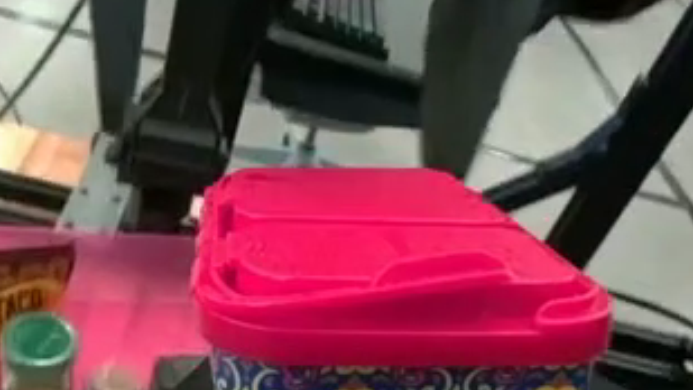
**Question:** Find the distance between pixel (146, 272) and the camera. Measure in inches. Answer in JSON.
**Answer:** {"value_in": 24.0}

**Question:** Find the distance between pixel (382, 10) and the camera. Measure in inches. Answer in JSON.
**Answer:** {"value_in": 46.2}

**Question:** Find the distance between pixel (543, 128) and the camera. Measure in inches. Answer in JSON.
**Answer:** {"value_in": 135.0}

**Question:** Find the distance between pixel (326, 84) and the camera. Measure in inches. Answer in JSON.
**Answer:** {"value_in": 42.3}

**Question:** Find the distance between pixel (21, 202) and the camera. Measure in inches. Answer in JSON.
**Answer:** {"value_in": 25.9}

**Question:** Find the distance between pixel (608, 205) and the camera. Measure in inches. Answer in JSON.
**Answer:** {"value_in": 24.6}

